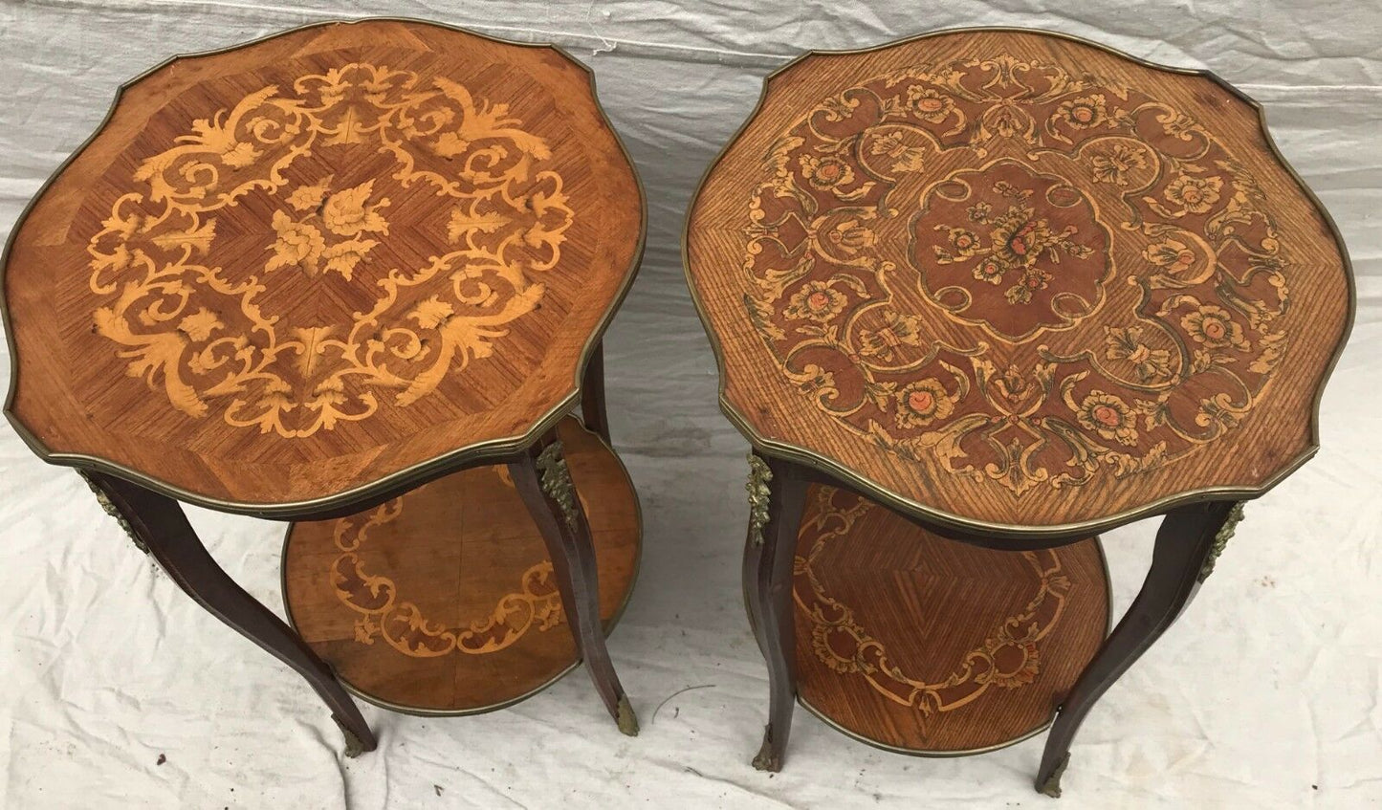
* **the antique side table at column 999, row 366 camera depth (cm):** 98.8
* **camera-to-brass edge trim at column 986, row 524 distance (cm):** 92.0
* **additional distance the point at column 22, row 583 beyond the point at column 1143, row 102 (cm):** 37.4
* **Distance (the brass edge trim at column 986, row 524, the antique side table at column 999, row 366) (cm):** 13.4
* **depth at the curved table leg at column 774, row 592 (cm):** 112.6
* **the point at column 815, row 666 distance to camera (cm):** 133.3
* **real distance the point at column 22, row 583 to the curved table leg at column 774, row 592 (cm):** 93.4
